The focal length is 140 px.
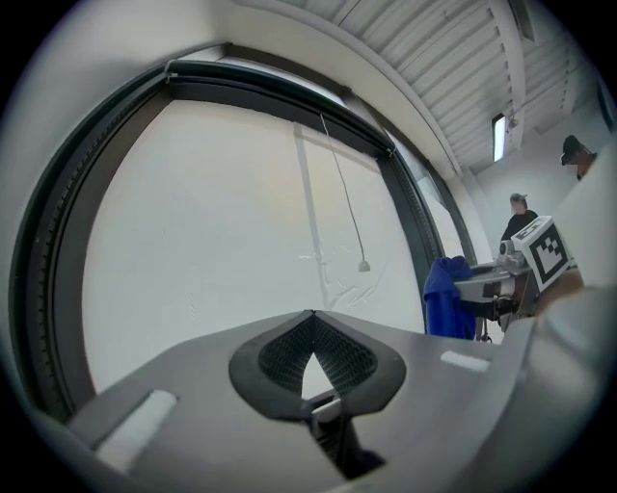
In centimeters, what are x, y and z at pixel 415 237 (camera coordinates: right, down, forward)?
(36.5, -2.2, 45.1)

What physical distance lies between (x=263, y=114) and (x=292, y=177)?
26.8cm

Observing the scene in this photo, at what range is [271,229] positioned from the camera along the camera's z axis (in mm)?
245

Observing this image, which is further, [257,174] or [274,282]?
[257,174]

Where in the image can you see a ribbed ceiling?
(435, 58)

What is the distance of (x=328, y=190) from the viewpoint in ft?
1.16

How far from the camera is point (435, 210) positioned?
93.5 cm

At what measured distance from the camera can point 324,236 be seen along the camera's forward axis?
0.30 meters

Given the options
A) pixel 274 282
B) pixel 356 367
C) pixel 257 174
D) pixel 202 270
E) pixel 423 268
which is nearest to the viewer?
pixel 356 367

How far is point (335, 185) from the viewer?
1.231ft

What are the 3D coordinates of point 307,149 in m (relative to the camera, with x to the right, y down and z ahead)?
(-0.012, -0.267, 0.372)

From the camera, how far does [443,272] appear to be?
15.5 cm

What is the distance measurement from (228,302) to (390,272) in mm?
390

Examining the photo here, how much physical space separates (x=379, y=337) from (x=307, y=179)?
33.4 cm

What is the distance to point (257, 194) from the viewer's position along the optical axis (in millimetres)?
254

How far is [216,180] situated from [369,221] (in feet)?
1.25

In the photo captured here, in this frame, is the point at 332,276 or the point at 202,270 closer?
the point at 202,270

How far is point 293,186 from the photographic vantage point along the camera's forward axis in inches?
11.87
